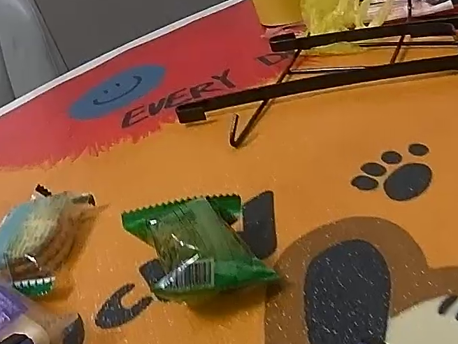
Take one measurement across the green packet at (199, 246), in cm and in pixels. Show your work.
Actual size ~ 4.3 cm
Opposite edges: (189, 198), (209, 294)
Size in the image = sqrt((209 - 189)**2 + (294 - 198)**2) = 98 px
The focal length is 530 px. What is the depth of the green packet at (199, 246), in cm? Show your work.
Distance from the camera = focal length * actual size / size in the image = 530 * 4.3 / 98 = 23.3 cm
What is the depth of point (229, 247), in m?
0.21
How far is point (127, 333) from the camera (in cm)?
22.9
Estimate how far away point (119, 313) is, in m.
0.24
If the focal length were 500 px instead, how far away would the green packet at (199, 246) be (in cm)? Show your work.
Distance from the camera = focal length * actual size / size in the image = 500 * 4.3 / 98 = 21.9 cm
